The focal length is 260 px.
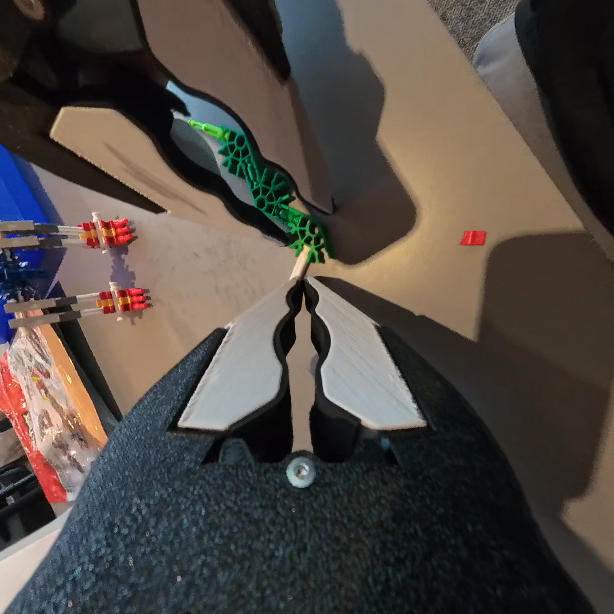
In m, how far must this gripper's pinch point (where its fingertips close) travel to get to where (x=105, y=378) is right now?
0.278

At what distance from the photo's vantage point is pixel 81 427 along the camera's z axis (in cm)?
30.8

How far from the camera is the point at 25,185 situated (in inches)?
10.78

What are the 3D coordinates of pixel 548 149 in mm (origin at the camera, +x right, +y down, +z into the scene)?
(160, -104, 171)

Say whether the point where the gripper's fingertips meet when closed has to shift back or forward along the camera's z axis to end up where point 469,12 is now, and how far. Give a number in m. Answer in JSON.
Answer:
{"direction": "forward", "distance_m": 0.486}

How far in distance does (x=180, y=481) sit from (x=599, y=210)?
0.251 metres

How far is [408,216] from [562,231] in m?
0.060

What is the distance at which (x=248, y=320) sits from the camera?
0.326ft

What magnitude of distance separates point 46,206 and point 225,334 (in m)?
0.326

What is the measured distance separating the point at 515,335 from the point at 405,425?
91 millimetres

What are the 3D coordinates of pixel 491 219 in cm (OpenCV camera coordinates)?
(8.2, -3.9, 11.4)

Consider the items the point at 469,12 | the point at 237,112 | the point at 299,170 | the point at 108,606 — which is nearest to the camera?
the point at 108,606

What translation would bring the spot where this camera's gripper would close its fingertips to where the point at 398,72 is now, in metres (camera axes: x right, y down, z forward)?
(0.042, -0.092, -0.033)

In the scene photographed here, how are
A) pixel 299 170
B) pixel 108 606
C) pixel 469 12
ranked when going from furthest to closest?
1. pixel 469 12
2. pixel 299 170
3. pixel 108 606

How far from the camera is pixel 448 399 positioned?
0.229 ft

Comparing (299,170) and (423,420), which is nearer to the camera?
(423,420)

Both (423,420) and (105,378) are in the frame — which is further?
(105,378)

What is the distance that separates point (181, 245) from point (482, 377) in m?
0.213

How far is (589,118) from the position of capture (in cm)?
14.8

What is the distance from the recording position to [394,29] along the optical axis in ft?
0.381

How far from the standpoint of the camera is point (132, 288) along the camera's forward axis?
0.738 feet

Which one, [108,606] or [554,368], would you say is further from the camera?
[554,368]

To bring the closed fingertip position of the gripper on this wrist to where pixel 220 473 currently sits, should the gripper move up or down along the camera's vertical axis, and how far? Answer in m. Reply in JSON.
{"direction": "down", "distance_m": 0.048}

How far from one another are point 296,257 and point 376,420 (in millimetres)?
113

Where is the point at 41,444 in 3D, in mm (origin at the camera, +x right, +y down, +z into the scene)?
(-392, 203, 380)

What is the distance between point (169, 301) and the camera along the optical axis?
0.216 m

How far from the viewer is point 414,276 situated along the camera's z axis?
13.2cm
